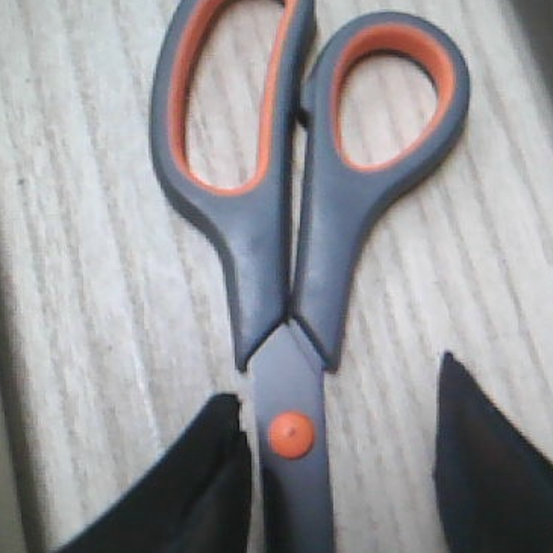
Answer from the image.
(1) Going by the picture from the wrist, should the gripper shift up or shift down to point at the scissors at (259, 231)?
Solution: Up.
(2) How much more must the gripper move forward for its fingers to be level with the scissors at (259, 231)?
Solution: ~6.5 cm.
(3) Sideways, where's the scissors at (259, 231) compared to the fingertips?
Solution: 2.1 cm to the left.
